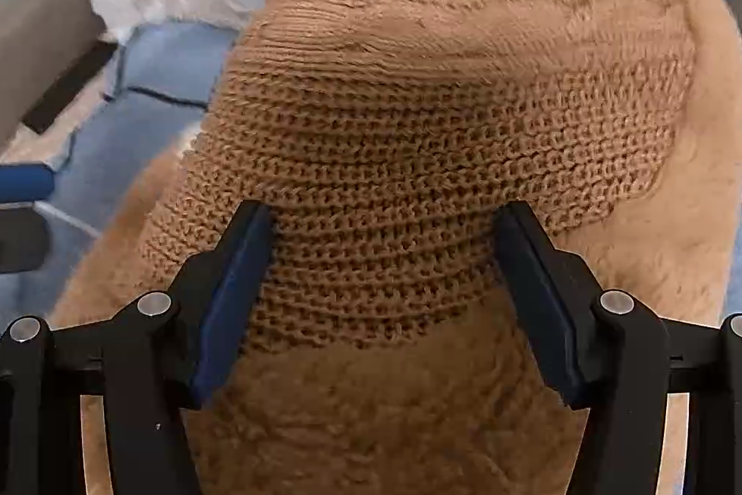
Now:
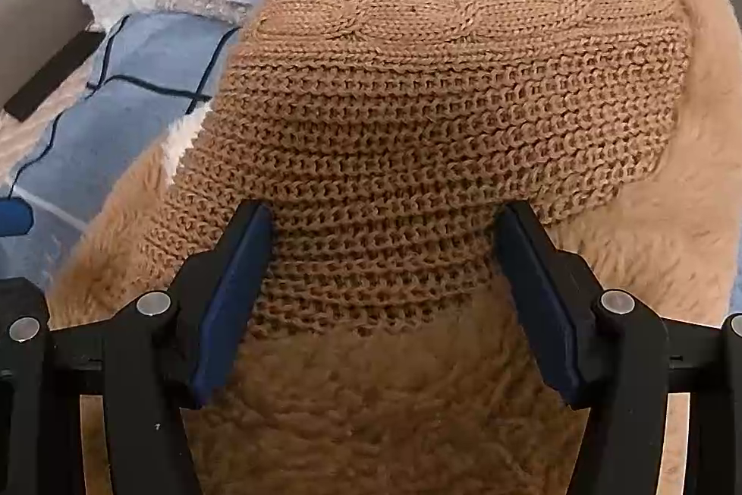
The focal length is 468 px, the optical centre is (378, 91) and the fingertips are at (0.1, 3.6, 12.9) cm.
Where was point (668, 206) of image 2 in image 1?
[661, 222]
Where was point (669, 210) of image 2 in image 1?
[662, 226]
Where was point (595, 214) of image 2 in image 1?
[591, 229]
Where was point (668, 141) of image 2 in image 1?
[665, 159]
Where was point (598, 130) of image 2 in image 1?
[597, 146]
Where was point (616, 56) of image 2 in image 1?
[618, 73]
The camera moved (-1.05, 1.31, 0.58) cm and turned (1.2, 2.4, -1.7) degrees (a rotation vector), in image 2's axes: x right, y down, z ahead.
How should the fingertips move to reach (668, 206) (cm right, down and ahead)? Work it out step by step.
In image 1: (661, 222)
Lens distortion: too large to triangulate
Depth by eye ≈ 11.4 cm
Right of the camera ≈ 8.4 cm
Down from the camera ≈ 3.4 cm
Offset = (right, down, depth) − fingertips = (8.4, 3.4, 11.4) − (0.1, 3.6, 12.9) = (8.3, -0.2, -1.5) cm
Would closing now pinch that exact spot? no
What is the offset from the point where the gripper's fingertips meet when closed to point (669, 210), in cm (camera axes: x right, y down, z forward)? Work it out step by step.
In image 1: (662, 226)
Lens distortion: too large to triangulate
Depth by eye ≈ 11.3 cm
Right of the camera ≈ 8.4 cm
Down from the camera ≈ 3.4 cm
Offset = (right, down, depth) − fingertips = (8.4, 3.4, 11.3) − (0.1, 3.6, 12.9) = (8.3, -0.2, -1.6) cm
Would closing now pinch that exact spot? no
